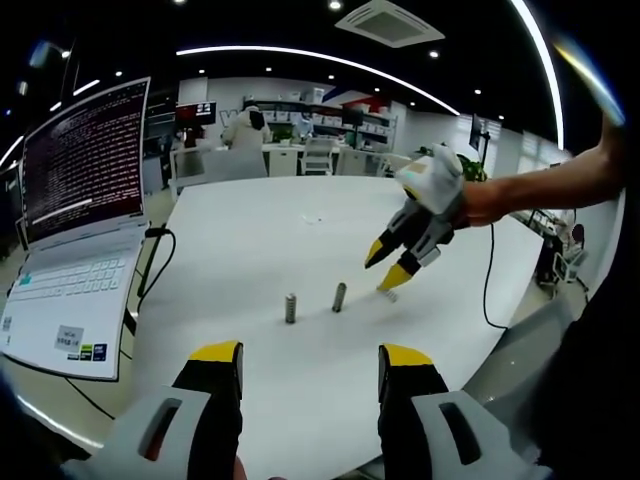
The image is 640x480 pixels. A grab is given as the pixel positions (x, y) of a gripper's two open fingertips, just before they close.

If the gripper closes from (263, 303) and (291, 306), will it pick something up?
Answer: No

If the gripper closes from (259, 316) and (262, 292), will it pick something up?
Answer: No

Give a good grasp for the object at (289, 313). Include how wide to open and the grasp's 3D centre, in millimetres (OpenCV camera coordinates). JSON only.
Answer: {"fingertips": [[276, 308], [305, 312]], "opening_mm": 45, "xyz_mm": [-36, 92, 310]}

